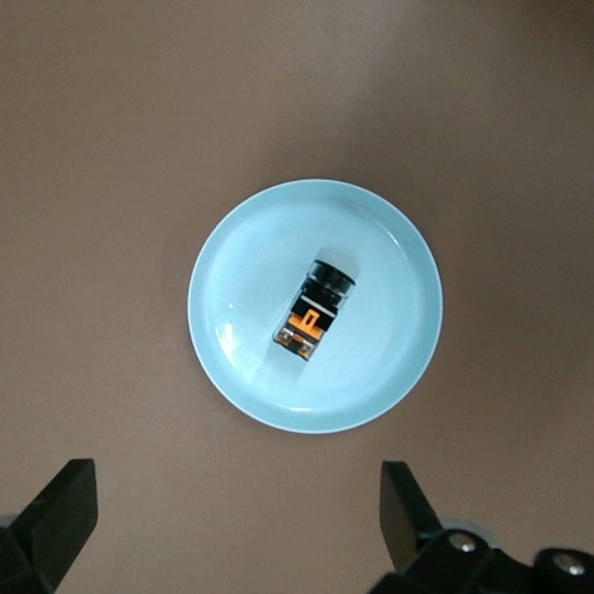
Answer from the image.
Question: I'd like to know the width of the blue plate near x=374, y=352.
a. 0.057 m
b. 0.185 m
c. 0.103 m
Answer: b. 0.185 m

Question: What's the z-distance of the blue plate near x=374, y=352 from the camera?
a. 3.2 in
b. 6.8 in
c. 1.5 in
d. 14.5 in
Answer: d. 14.5 in

